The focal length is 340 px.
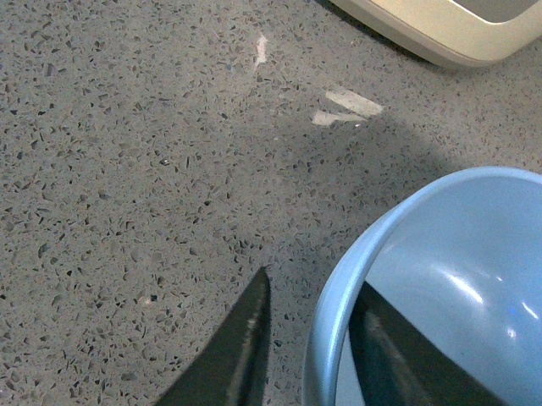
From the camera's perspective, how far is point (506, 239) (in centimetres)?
12.6

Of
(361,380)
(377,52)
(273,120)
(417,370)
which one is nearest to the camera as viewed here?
(417,370)

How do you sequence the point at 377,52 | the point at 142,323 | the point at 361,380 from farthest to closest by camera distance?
the point at 377,52, the point at 142,323, the point at 361,380

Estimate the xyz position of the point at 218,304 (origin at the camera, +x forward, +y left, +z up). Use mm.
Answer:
(121, 19, -35)

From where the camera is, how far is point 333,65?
0.532ft

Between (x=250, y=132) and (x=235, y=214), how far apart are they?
0.036 meters

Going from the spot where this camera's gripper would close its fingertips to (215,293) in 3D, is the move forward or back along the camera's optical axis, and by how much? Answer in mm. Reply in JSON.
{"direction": "forward", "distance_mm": 20}

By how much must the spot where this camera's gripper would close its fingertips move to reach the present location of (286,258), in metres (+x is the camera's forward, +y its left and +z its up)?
(0.032, 0.003, 0.002)

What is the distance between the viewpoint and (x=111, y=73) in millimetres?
128

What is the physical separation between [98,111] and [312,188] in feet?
0.288

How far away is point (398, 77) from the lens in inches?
6.84

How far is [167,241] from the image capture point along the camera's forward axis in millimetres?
121

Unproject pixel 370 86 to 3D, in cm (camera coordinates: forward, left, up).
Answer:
(16.6, -4.9, 6.0)

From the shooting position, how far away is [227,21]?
14.9 cm

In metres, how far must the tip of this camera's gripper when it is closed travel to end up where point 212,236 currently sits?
0.041

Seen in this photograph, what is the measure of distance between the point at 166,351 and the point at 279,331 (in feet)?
0.133

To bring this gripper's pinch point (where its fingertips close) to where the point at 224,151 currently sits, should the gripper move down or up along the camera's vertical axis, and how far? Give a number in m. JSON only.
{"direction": "up", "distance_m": 0.044}

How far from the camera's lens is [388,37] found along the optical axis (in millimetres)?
161

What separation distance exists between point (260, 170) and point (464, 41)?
0.348 ft

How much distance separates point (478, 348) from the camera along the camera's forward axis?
0.141 meters

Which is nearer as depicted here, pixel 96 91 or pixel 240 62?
pixel 96 91

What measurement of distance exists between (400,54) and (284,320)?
148mm

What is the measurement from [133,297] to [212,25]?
11.7 cm

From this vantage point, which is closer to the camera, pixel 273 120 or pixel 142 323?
pixel 142 323

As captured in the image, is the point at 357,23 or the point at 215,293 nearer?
the point at 215,293

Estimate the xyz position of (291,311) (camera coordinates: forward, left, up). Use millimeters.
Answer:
(129, -8, -40)

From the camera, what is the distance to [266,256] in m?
0.131
